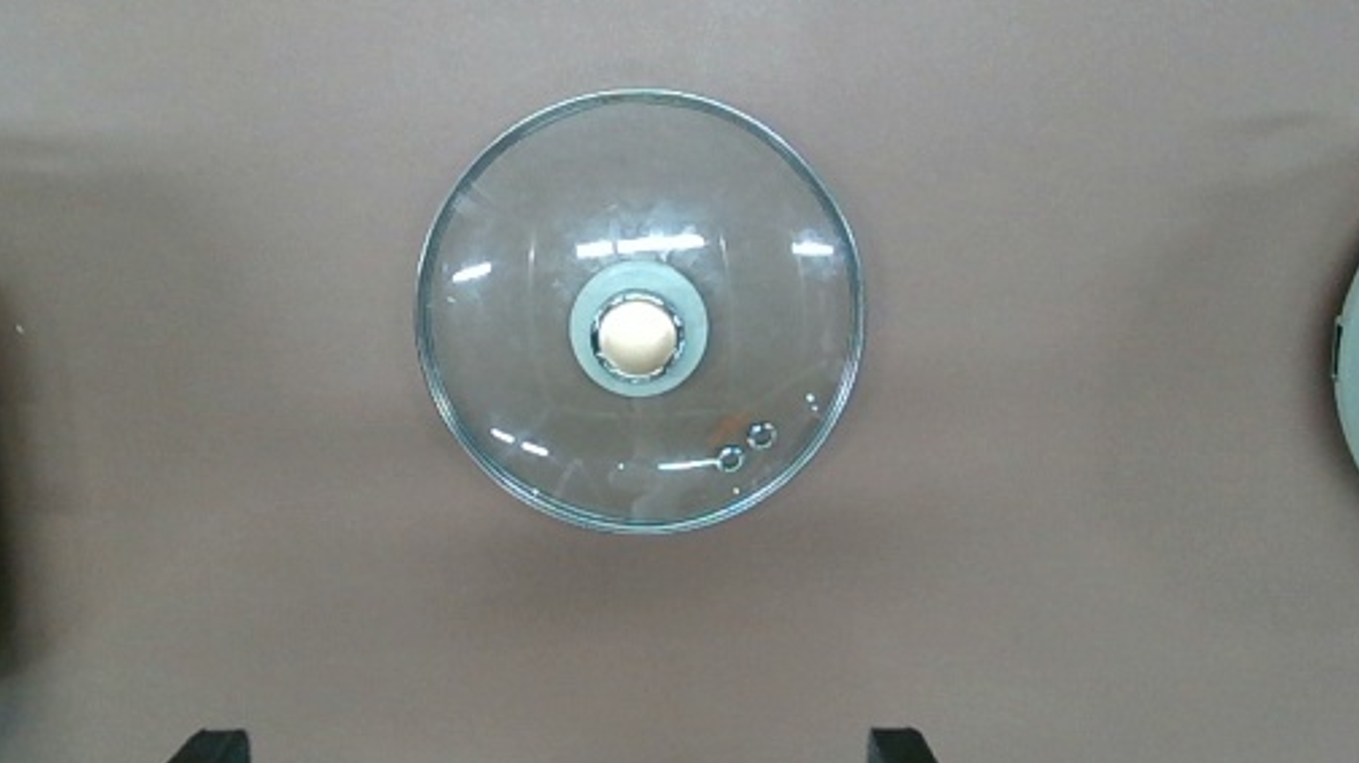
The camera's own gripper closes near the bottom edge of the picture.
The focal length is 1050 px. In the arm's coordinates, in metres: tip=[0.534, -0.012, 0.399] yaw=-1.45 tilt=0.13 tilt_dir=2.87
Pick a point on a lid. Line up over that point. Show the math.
Lid: pixel (640, 319)
Going straight down, the gripper lands at: (643, 336)
Offset right in the picture ≈ -0.001 m
Offset up in the picture ≈ 0.008 m
Picture right, in the arm's axes = (cos(yaw), sin(yaw)) = (cos(-1.45), sin(-1.45)) = (0.121, -0.993)
Picture up, in the arm's axes = (-sin(yaw), cos(yaw)) = (0.993, 0.121)
Move = offset right × picture right + offset up × picture up = -0.001 × (0.121, -0.993) + 0.008 × (0.993, 0.121) = (0.008, 0.002) m
Target = tip + move = (0.534, -0.012) + (0.008, 0.002) = (0.542, -0.010) m
Distance to move = √(0.008² + 0.002²) = 0.008 m
Already lined up (within 0.02 m)? 0.008 < 0.02, so yes
